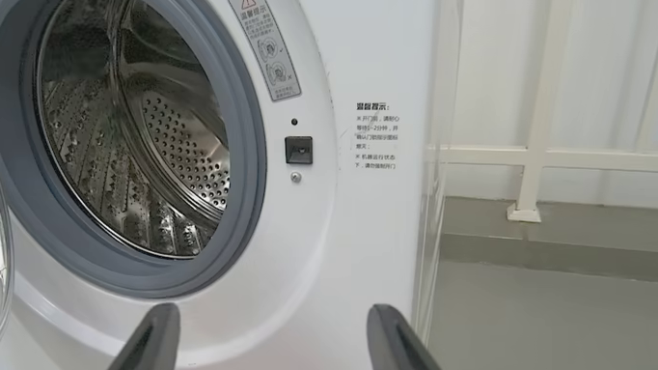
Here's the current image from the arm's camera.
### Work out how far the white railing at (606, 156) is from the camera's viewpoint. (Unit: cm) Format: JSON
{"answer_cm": 121.9}

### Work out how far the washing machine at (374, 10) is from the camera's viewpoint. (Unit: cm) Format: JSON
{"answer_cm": 33.3}

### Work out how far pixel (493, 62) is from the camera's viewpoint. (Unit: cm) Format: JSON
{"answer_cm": 126.1}

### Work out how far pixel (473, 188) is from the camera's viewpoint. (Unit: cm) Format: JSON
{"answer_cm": 135.7}

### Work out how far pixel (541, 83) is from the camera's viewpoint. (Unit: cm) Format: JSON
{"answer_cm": 119.8}

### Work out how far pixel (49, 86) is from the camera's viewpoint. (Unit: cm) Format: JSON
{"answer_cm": 57.9}

